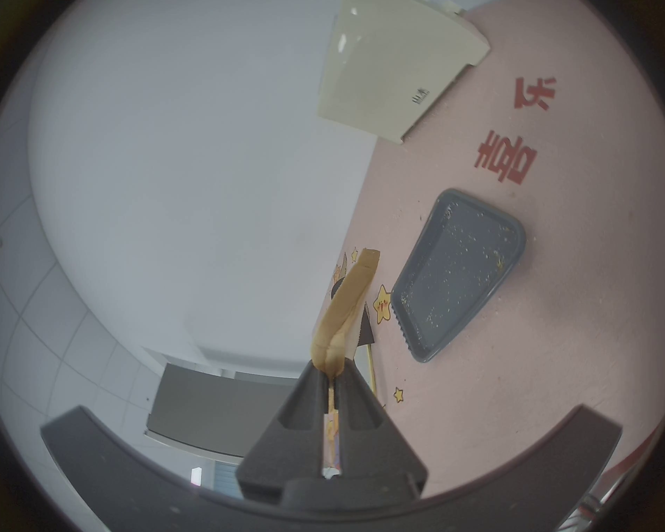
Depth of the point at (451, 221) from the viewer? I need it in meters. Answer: I'd estimate 0.161 meters.
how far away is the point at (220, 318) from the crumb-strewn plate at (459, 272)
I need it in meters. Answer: 1.034 meters or so.
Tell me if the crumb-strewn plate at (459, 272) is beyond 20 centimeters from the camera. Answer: no
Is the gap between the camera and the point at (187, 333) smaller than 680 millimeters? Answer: no
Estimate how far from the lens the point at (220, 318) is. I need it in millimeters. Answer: Close to 849 millimeters.
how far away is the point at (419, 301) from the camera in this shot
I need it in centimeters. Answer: Estimated at 19.7 centimeters.
